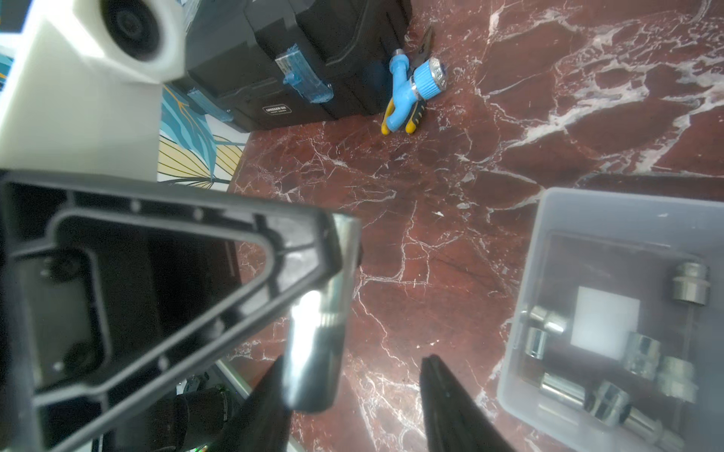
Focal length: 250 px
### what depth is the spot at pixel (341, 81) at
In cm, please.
33 centimeters

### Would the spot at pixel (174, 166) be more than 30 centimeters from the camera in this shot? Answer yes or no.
yes

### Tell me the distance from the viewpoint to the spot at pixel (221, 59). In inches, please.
14 inches

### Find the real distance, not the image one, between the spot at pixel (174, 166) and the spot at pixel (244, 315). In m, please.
0.60 meters

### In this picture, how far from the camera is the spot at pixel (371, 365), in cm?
29 centimeters

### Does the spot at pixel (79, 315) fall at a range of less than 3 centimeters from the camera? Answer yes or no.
no

